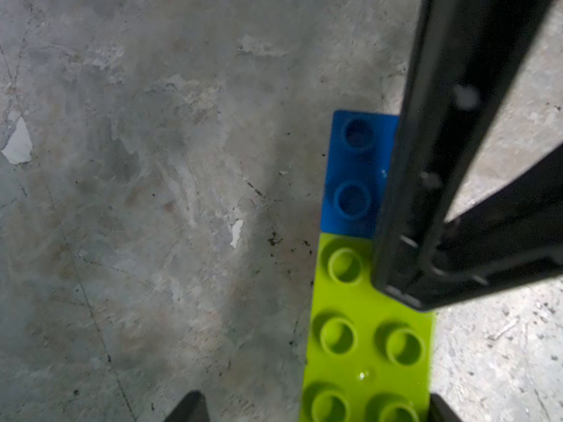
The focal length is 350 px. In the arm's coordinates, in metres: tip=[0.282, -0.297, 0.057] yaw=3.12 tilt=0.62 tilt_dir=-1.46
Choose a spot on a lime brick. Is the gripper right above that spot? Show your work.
Lime brick: at (364, 398)
Going straight down, the gripper lands at: (308, 402)
Gap right in the image ≈ 0.014 m
Gap up in the image ≈ 0.004 m
Image right, in the arm's axes = (cos(yaw), sin(yaw)) = (cos(3.12), sin(3.12)) = (-1.000, 0.022)
Image up, in the arm's axes = (-sin(yaw), cos(yaw)) = (-0.022, -1.000)
Move = gap right × image right + gap up × image up = 0.014 × (-1.000, 0.022) + 0.004 × (-0.022, -1.000) = (-0.014, -0.004) m
Goal = tip + move = (0.282, -0.297) + (-0.014, -0.004) = (0.268, -0.301) m
Length of the move = √((-0.014)² + (-0.004)²) = 0.015 m
Lined up (within 0.02 m)? 0.015 < 0.02, so yes
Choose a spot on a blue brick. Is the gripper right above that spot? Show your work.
Blue brick: at (361, 146)
Going straight down, the gripper lands at: (308, 402)
Gap right in the image ≈ 0.016 m
Gap up in the image ≈ 0.064 m
Image right, in the arm's axes = (cos(yaw), sin(yaw)) = (cos(3.12), sin(3.12)) = (-1.000, 0.022)
Image up, in the arm's axes = (-sin(yaw), cos(yaw)) = (-0.022, -1.000)
Move = gap right × image right + gap up × image up = 0.016 × (-1.000, 0.022) + 0.064 × (-0.022, -1.000) = (-0.017, -0.064) m
Goal = tip + move = (0.282, -0.297) + (-0.017, -0.064) = (0.265, -0.361) m
Length of the move = √((-0.017)² + (-0.064)²) = 0.066 m
Lined up (within 0.02 m)? 0.066 ≥ 0.02, so no
